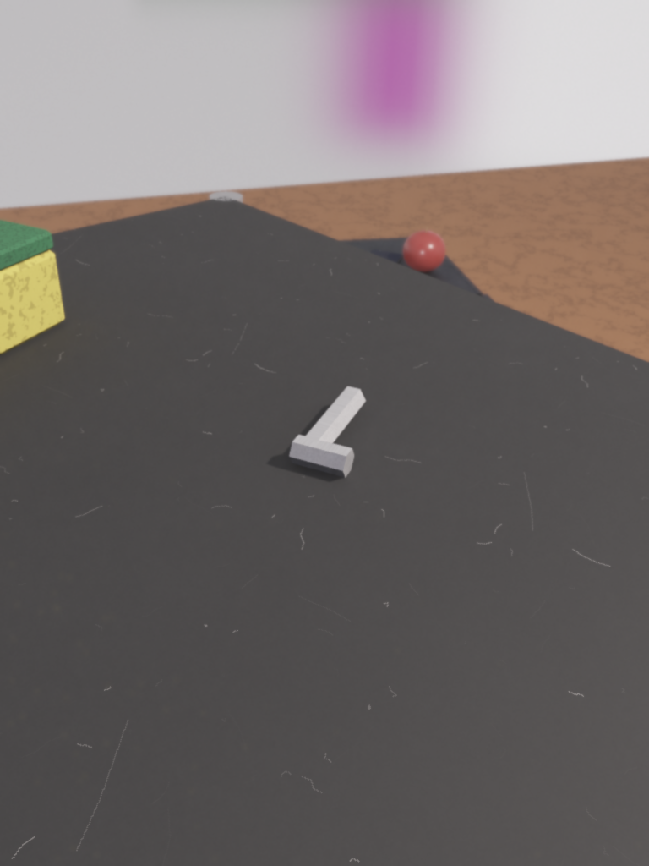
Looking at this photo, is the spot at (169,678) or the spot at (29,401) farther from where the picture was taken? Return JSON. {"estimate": "spot at (29,401)"}
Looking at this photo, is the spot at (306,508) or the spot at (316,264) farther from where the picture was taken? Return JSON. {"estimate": "spot at (316,264)"}
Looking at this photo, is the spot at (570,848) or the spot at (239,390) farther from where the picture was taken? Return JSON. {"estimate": "spot at (239,390)"}
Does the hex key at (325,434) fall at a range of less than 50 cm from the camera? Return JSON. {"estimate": true}
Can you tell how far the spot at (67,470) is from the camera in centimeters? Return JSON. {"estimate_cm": 20.3}
